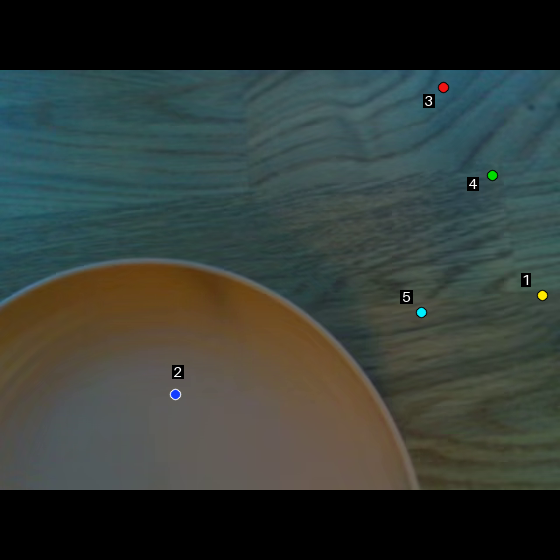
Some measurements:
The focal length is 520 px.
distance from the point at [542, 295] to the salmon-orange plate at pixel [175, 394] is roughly 145 millimeters
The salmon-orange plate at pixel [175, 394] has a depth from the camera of 200 millimeters.
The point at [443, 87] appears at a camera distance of 215 millimeters.
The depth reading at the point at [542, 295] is 201 millimeters.
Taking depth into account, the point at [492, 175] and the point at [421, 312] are 62 millimeters apart.
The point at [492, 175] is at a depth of 209 millimeters.
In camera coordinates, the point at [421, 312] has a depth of 204 millimeters.
